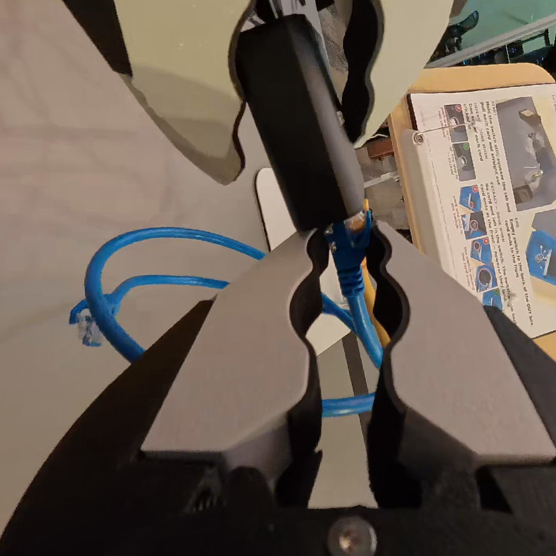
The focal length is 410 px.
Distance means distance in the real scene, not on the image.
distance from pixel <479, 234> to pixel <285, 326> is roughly 38.5 cm
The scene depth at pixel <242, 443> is 6.7 cm.
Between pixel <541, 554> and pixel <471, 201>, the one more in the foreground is pixel <541, 554>.
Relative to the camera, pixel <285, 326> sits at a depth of 8.9 cm.
